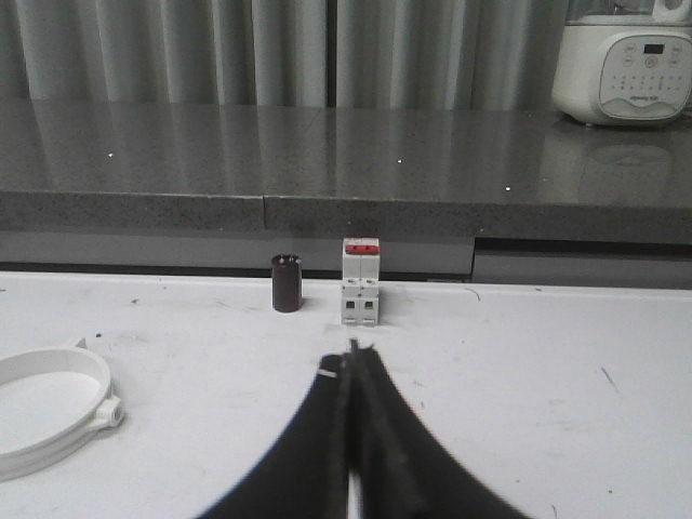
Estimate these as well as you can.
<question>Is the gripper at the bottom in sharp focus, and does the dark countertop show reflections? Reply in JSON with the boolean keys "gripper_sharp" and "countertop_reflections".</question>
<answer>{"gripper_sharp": false, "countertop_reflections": true}</answer>
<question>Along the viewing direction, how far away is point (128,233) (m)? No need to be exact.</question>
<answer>0.59</answer>
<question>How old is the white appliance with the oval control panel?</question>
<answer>The photo can't tell me how old that appliance is.</answer>
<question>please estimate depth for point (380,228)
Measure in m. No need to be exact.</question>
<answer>0.56</answer>
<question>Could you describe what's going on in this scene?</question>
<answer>A dark gripper reaches in from the bottom over a white, marked surface that holds a small dark cylinder, a white and red block-like object and a round white item at the left. Behind it is a dark, glossy countertop with a white appliance on the right, in front of a grey ribbed backdrop.</answer>
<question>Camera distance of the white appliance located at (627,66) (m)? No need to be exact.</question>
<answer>0.77</answer>
